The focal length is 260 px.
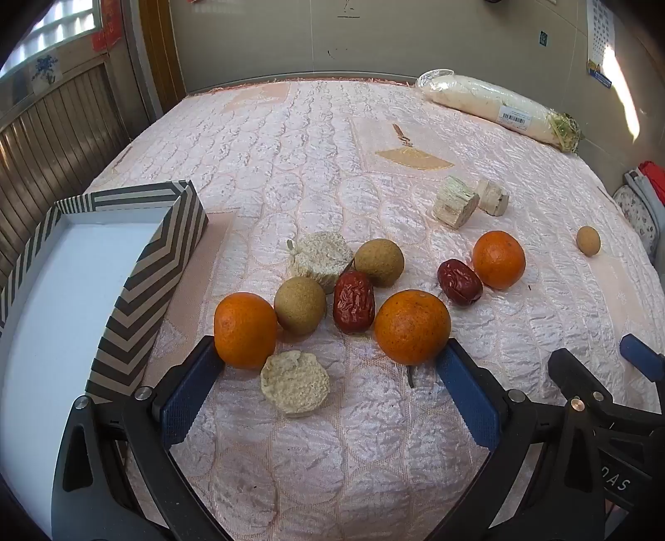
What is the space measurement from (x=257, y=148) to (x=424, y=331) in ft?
0.73

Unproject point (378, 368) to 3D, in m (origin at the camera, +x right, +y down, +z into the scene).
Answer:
(0.022, 0.044, 0.108)

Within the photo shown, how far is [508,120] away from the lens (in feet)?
0.92

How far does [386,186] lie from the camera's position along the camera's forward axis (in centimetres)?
18.3

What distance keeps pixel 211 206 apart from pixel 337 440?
171 millimetres

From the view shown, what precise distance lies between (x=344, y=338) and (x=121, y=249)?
177 mm

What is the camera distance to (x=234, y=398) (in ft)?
0.32

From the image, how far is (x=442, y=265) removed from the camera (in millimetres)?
128

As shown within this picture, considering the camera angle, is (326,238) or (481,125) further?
(481,125)

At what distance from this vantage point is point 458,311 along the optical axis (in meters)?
0.12

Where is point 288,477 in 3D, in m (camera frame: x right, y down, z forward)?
(-0.016, 0.084, 0.078)

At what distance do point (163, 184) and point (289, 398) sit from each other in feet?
0.48

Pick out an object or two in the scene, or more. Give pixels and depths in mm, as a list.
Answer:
- red date [353,302]: 110 mm
- pale cut chunk [295,388]: 90 mm
- orange [245,330]: 90 mm
- striped box [146,287]: 103 mm

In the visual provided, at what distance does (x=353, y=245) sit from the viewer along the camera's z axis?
0.490 ft

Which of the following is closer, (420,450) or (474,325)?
(420,450)

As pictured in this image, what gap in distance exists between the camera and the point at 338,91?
0.34 m

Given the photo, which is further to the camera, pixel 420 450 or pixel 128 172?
pixel 128 172

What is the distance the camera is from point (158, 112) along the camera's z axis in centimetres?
46.5
